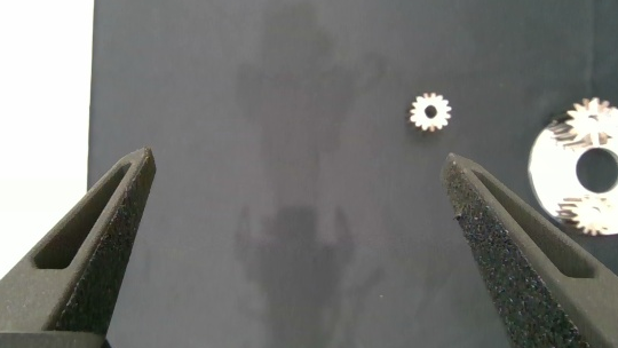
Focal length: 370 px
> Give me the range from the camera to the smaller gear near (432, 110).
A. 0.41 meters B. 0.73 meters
A
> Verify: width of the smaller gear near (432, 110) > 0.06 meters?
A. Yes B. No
B
